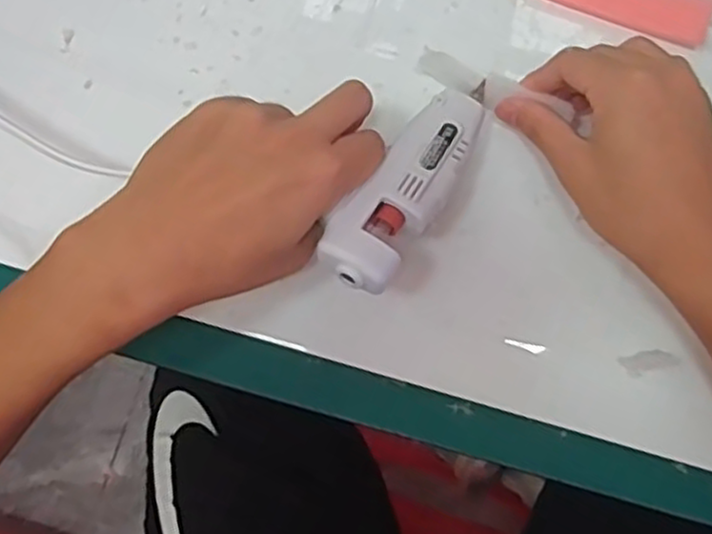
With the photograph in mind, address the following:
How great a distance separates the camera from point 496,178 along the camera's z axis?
1.247 feet

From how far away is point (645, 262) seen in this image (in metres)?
0.309

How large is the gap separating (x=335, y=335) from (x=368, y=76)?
143mm

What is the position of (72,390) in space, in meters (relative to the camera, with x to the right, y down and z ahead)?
(-0.426, 0.182, 1.185)

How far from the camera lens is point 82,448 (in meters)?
1.151

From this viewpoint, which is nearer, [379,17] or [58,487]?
[379,17]

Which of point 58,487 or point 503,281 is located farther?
point 58,487

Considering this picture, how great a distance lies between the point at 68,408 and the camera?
1.168 meters

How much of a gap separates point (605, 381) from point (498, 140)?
0.136m

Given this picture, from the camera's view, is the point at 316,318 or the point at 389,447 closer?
the point at 316,318

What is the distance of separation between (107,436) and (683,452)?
3.185 feet

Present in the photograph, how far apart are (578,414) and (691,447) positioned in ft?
0.182

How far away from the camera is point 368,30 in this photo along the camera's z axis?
40.5 cm

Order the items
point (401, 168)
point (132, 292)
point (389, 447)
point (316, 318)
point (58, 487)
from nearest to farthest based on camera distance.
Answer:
point (132, 292)
point (401, 168)
point (316, 318)
point (389, 447)
point (58, 487)

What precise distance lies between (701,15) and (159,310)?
1.018 feet

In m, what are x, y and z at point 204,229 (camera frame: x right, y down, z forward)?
(-0.059, -0.016, 0.296)

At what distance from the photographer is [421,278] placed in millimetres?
380

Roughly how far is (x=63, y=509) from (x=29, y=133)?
0.858m

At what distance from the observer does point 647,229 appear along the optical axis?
1.000 ft

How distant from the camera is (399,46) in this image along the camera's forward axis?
402 millimetres

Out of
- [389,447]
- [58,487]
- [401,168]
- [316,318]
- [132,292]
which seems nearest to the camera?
[132,292]

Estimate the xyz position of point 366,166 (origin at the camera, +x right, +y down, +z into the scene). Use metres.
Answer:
(0.006, -0.047, 0.334)

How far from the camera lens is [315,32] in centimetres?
40.8
